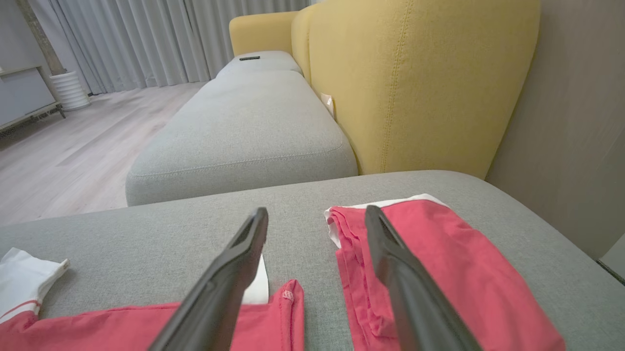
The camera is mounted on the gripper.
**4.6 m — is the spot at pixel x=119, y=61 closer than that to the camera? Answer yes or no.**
yes

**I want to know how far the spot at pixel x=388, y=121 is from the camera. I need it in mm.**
493

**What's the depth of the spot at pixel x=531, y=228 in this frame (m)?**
0.290

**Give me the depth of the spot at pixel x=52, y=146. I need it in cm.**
168.0

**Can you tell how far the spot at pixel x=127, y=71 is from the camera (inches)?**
122.3

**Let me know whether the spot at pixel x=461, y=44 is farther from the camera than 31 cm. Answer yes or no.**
yes

